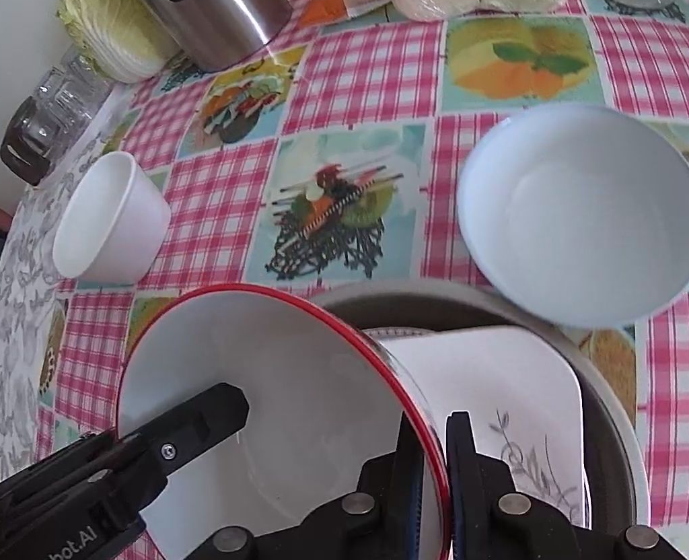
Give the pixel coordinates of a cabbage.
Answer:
(105, 14)

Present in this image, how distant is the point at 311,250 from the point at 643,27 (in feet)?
1.06

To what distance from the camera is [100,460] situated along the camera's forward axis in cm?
10.0

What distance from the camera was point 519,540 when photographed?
63 millimetres

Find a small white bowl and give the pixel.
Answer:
(108, 219)

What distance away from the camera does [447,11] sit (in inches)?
11.38

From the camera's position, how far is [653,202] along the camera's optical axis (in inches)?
6.07

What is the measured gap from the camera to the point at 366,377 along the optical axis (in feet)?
0.46

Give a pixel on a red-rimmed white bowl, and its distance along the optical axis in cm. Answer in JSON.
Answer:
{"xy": [260, 398], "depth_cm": 15.7}

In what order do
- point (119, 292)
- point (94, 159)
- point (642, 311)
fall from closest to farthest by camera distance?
point (642, 311) < point (119, 292) < point (94, 159)

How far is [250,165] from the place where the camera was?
31.9 centimetres

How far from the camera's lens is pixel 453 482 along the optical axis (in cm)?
8.3

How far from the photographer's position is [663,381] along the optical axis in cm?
15.5

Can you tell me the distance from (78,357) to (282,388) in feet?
1.00

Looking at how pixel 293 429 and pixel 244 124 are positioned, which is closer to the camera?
pixel 293 429

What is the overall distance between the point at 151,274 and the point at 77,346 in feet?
0.41

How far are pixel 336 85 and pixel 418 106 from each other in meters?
0.08

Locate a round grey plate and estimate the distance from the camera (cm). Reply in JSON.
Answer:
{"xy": [620, 438], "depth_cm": 13.2}

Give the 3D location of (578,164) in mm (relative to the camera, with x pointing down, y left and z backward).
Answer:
(-62, -116, -180)

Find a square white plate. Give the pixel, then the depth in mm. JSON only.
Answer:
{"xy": [509, 391], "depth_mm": 160}

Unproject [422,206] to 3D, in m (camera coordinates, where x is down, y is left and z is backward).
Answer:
(-0.044, -0.046, -0.242)

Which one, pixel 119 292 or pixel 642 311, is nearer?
pixel 642 311
